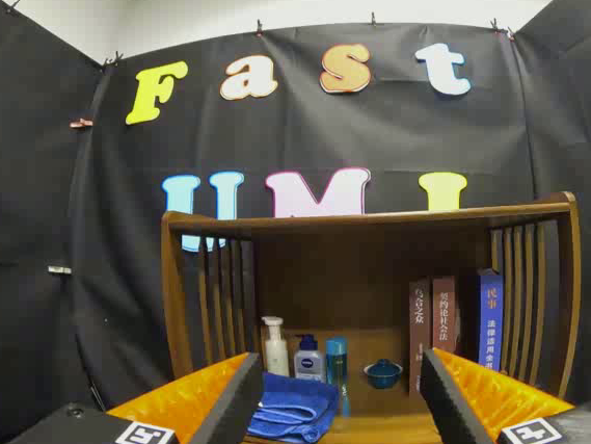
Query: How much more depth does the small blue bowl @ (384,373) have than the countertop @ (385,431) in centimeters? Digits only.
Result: 15.6
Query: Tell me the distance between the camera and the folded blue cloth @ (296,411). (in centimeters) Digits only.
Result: 44.1
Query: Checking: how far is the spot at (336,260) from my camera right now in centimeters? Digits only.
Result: 74.9
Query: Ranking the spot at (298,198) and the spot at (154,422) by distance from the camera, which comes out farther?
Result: spot at (298,198)
